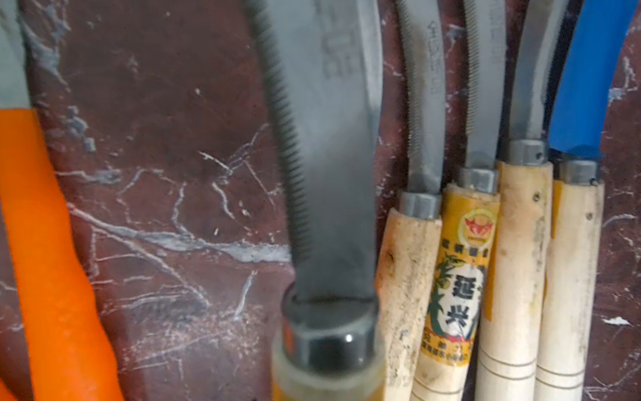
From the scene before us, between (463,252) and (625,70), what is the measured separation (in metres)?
0.10

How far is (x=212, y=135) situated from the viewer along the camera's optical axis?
0.14m

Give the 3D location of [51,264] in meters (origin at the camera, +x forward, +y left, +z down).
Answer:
(0.135, 0.089, 0.020)

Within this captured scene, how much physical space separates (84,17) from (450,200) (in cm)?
13.9

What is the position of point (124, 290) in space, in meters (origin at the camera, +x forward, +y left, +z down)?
(0.154, 0.074, 0.032)

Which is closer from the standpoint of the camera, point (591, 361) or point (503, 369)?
point (503, 369)

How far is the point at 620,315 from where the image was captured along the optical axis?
199 mm

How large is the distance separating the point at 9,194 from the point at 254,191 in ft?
0.25

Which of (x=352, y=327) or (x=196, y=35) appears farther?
(x=196, y=35)

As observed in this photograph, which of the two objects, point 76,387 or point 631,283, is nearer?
point 76,387

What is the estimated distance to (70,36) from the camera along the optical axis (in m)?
0.13

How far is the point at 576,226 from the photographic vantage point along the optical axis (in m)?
0.16

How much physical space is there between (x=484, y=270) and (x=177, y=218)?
12.0 cm

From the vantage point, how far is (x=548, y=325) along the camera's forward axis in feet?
0.57

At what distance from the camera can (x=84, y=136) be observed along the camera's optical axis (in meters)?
0.14

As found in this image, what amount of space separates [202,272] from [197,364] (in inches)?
1.52

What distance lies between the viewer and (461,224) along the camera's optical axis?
153 millimetres

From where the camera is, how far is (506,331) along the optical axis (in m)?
0.17

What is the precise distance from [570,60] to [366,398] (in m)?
0.15

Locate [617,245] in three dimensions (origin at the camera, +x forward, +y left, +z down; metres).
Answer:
(0.189, -0.141, 0.020)

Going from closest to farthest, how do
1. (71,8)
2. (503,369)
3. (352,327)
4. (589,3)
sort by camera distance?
(352,327)
(71,8)
(589,3)
(503,369)

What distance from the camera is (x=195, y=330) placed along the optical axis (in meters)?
0.16

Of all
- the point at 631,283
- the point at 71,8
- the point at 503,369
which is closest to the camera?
the point at 71,8
